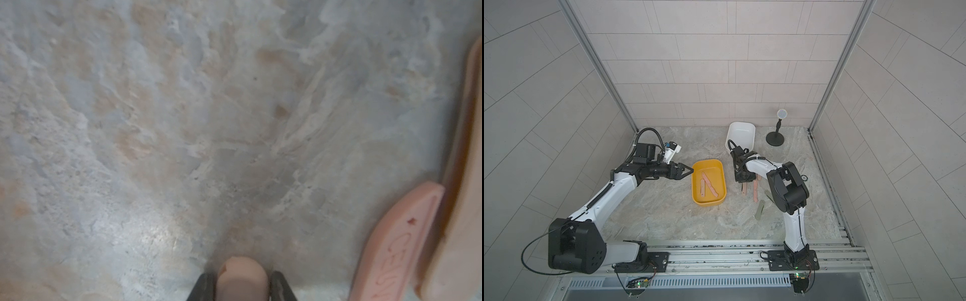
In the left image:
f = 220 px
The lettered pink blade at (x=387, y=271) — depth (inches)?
The lettered pink blade at (x=387, y=271) is at a depth of 3.7 in.

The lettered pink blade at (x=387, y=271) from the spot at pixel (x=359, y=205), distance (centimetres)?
From the lettered pink blade at (x=387, y=271) to the spot at pixel (x=359, y=205) it is 3.0 cm.

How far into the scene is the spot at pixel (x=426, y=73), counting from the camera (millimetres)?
The camera is separated from the spot at pixel (x=426, y=73) by 78 mm.

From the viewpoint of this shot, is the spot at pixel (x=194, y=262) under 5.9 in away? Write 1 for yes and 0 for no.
1

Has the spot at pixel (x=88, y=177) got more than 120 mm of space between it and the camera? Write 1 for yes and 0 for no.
0

